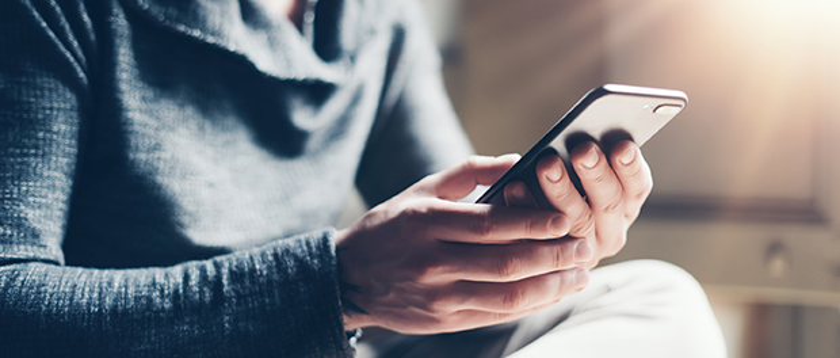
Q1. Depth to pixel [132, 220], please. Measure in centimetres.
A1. 44 cm

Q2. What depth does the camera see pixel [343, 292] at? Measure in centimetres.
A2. 37 cm

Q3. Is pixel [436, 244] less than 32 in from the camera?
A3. Yes

